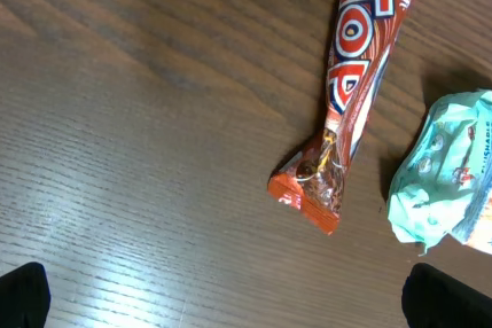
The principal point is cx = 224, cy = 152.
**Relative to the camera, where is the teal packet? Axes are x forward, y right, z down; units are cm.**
(24.2, 13.7, 2.1)

